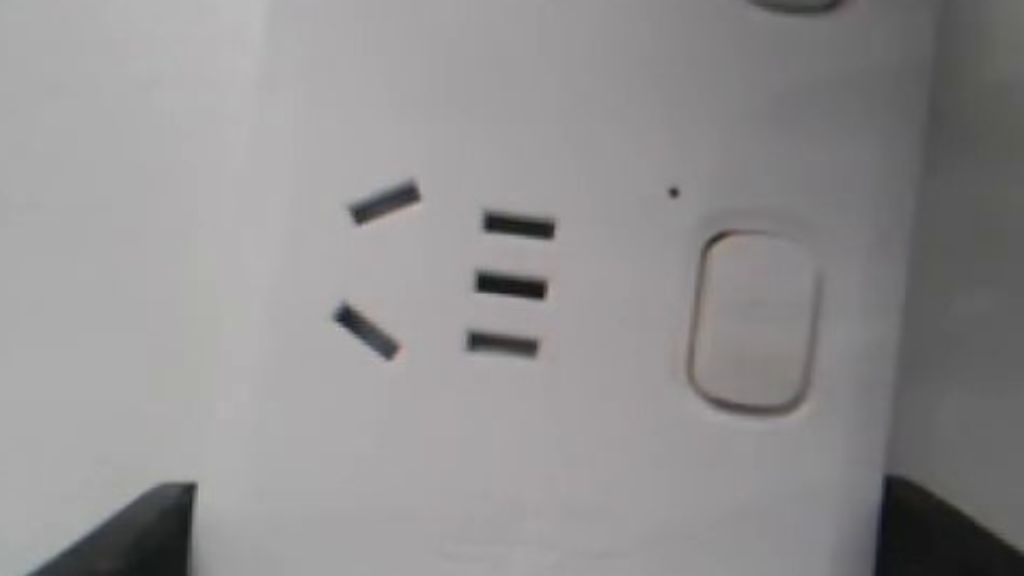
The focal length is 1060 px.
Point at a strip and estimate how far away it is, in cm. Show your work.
Position in the image: (548, 495)
Edge pixels: (261, 267), (897, 340)
Size in pixels = sqrt((897 - 261)^2 + (340 - 267)^2) = 640 px
Physical size ≈ 6.7 cm
Distance from the camera = focal length * physical size / size in pixels = 1060 * 6.7 / 640 = 11.1 cm
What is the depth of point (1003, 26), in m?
0.146
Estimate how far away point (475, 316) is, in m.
0.110
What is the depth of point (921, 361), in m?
0.143
